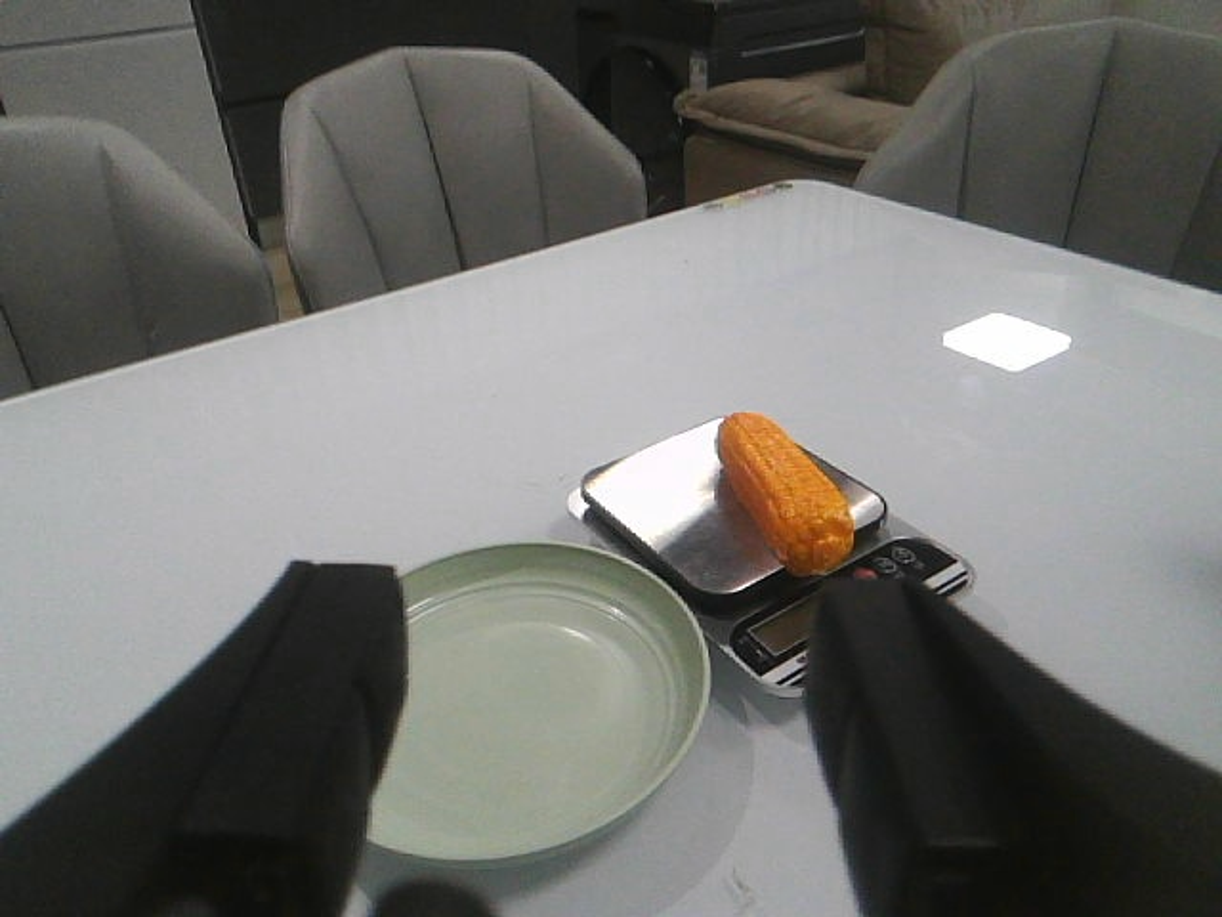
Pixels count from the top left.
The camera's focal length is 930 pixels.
Query: Tapping the corn on its right edge sends it which way, toward the centre or away from the centre of the image?
Result: Toward the centre
Query: Suppose a robot drags the corn a little to the left. Relative to the image, is that toward the centre or away from the centre?
Result: Toward the centre
